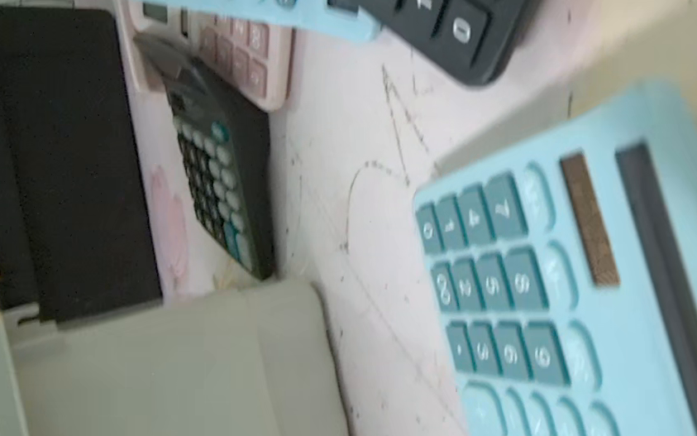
<question>How far away does the surface at x=78, y=386 sit from the point where this was shot? Tell me briefly.</question>
<answer>Roughly 26.8 cm.</answer>
<question>Please determine whether the surface at x=583, y=330 is closer to the camera than the surface at x=438, y=10. Write 1 for yes and 0 for no.</question>
<answer>1</answer>
<question>Which is closest to the camera between the surface at x=7, y=246 and the surface at x=649, y=240? Answer in a sentence.</question>
<answer>The surface at x=649, y=240 is closer to the camera.</answer>
<question>Which is nearer to us in this shot, the surface at x=610, y=181 or the surface at x=513, y=376? Tell me briefly.</question>
<answer>The surface at x=610, y=181, it seems.</answer>
<question>Between the surface at x=583, y=330 and the surface at x=7, y=246, what's the distance? Answer in a sentence.</question>
<answer>My estimate is 57.5 cm.</answer>
